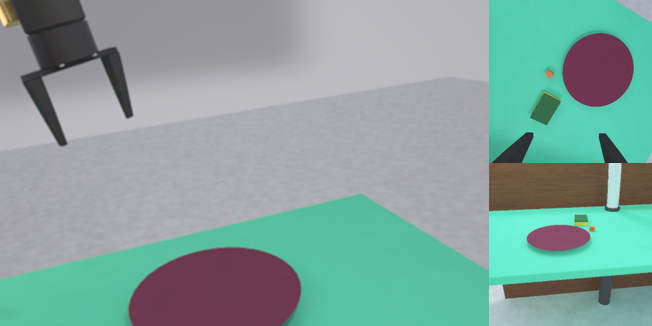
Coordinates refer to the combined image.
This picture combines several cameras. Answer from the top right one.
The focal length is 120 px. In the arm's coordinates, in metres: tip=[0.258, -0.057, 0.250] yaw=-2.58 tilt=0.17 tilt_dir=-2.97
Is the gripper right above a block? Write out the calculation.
Block: at (549, 74)
Spot straight below the gripper: (559, 80)
Error right in the picture ≈ -0.033 m
Error up in the picture ≈ 0.025 m
Picture right, in the arm's axes = (cos(yaw), sin(yaw)) = (cos(-2.58), sin(-2.58)) = (-0.846, -0.533)
Picture up, in the arm's axes = (-sin(yaw), cos(yaw)) = (0.533, -0.846)
Move = error right · picture right + error up · picture up = -0.033 · (-0.846, -0.533) + 0.025 · (0.533, -0.846) = (0.041, -0.004) m
New position = tip + move = (0.258, -0.057) + (0.041, -0.004) = (0.299, -0.061) m
Distance to move = √(0.041² + (-0.004)²) = 0.041 m
Lined up (within 0.02 m)? 0.041 ≥ 0.02, so no
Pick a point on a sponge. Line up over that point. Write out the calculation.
Sponge: at (545, 108)
Spot straight below the gripper: (559, 80)
Error right in the picture ≈ -0.049 m
Error up in the picture ≈ -0.092 m
Picture right, in the arm's axes = (cos(yaw), sin(yaw)) = (cos(-2.58), sin(-2.58)) = (-0.846, -0.533)
Picture up, in the arm's axes = (-sin(yaw), cos(yaw)) = (0.533, -0.846)
Move = error right · picture right + error up · picture up = -0.049 · (-0.846, -0.533) + (-0.092) · (0.533, -0.846) = (-0.008, 0.104) m
New position = tip + move = (0.258, -0.057) + (-0.008, 0.104) = (0.250, 0.047) m
Distance to move = √((-0.008)² + 0.104²) = 0.104 m
Lined up before the move (within 0.02 m)? 0.104 ≥ 0.02, so no
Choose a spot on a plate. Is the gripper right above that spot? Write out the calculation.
Plate: at (598, 69)
Spot straight below the gripper: (559, 80)
Error right in the picture ≈ 0.137 m
Error up in the picture ≈ 0.036 m
Picture right, in the arm's axes = (cos(yaw), sin(yaw)) = (cos(-2.58), sin(-2.58)) = (-0.846, -0.533)
Picture up, in the arm's axes = (-sin(yaw), cos(yaw)) = (0.533, -0.846)
Move = error right · picture right + error up · picture up = 0.137 · (-0.846, -0.533) + 0.036 · (0.533, -0.846) = (-0.097, -0.103) m
New position = tip + move = (0.258, -0.057) + (-0.097, -0.103) = (0.161, -0.160) m
Distance to move = √((-0.097)² + (-0.103)²) = 0.141 m
Lined up (within 0.02 m)? 0.141 ≥ 0.02, so no
